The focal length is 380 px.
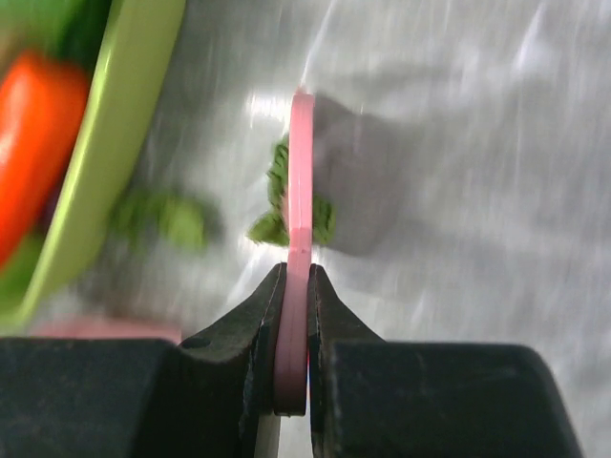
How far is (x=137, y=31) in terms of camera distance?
218 millimetres

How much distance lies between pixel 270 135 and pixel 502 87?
153mm

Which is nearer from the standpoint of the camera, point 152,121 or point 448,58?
point 448,58

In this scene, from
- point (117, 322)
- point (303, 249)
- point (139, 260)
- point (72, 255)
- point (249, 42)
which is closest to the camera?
point (303, 249)

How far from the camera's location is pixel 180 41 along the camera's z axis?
0.279 m

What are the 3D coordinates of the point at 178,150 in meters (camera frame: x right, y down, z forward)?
(-0.108, -0.061, 0.299)

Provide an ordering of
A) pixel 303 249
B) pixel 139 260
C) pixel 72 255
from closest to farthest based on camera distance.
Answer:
pixel 303 249 < pixel 72 255 < pixel 139 260

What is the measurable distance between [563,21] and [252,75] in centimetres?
19.2

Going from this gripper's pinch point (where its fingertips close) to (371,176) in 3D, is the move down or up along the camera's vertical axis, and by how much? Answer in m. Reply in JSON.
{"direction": "up", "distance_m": 0.053}

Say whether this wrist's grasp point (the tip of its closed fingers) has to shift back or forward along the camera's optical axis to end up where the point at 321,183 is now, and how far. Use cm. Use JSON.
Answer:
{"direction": "forward", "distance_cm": 11.9}

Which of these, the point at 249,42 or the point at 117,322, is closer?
the point at 249,42

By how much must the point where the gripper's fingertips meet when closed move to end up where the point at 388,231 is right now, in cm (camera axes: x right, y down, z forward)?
(5.8, -1.5, 11.1)

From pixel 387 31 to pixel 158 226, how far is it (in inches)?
9.07

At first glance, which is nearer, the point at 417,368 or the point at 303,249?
the point at 417,368

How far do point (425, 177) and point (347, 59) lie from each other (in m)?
0.093

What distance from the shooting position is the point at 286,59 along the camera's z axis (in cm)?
25.7

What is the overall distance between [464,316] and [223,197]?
19.7 cm

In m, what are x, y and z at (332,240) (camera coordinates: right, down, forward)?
(0.015, 0.010, 0.275)

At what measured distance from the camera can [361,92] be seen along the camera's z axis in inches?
9.71

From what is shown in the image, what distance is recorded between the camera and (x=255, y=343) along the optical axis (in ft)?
0.245

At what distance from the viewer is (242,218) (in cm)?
29.4

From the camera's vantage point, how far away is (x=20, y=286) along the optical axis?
0.313 meters

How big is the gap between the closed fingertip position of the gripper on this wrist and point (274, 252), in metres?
0.143

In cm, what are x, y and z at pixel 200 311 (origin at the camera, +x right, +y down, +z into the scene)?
(-9.7, 7.4, 32.5)

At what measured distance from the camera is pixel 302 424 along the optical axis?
2.43 inches

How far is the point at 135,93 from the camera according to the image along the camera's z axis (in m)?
0.247

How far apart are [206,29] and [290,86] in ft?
0.255
